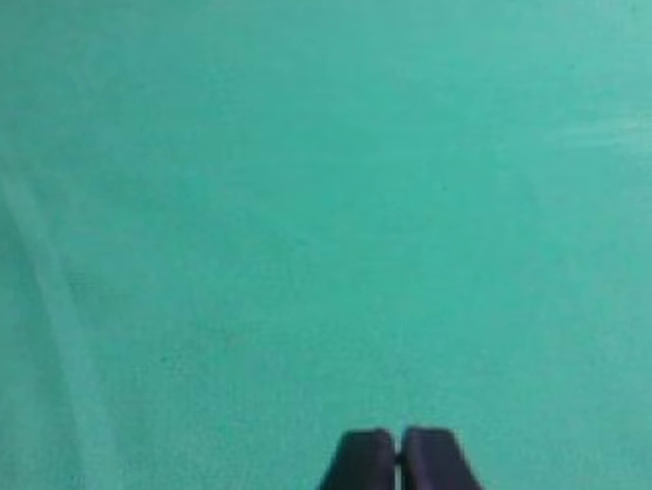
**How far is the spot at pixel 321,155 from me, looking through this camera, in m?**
0.383 metres

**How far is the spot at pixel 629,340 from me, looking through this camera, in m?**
0.302 metres

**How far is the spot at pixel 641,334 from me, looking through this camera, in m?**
0.303 metres

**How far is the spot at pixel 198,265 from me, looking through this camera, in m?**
0.343 metres

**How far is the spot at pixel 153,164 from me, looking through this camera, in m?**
0.387 metres

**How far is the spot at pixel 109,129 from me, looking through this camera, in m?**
0.406 metres

